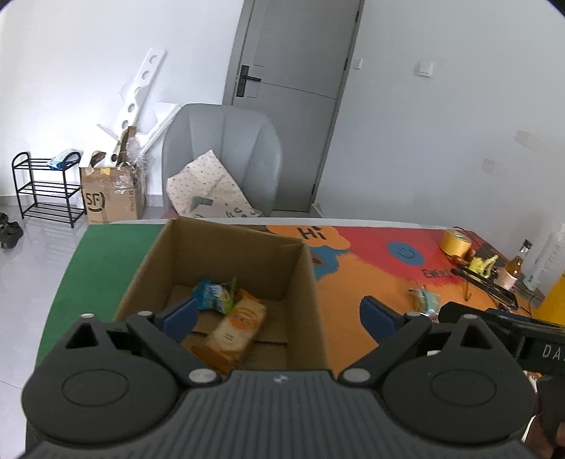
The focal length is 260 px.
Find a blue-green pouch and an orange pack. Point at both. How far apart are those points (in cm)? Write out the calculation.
Blue-green pouch: at (215, 292), depth: about 28.8 cm
Orange pack: at (237, 328), depth: about 25.4 cm
Difference in the image plane: about 4.2 cm
Depth difference = 28.8 - 25.4 = 3.4 cm
Total distance = sqrt(difference in the image plane^2 + depth difference^2) = sqrt(4.2^2 + 3.4^2) = 5.4 cm
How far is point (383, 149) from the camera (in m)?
1.409
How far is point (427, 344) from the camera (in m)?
0.082
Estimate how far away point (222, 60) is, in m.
1.447
